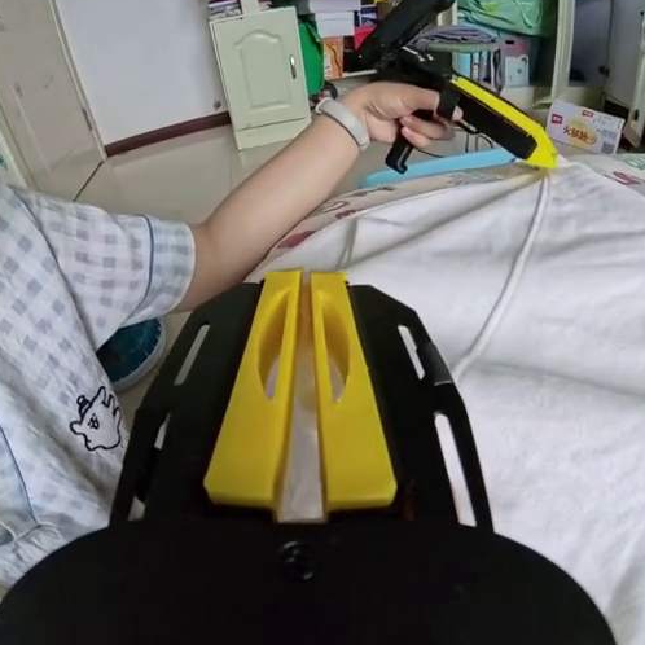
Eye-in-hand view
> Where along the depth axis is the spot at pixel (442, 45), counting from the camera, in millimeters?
1249 millimeters
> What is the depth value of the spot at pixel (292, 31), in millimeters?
1487 millimeters
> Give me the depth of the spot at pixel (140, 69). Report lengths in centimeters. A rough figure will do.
190 centimeters
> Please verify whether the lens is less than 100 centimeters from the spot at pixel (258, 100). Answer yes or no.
No
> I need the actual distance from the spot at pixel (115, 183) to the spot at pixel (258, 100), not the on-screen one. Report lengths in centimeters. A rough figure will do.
101 centimeters
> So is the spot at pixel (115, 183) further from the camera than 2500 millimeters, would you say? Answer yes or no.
No
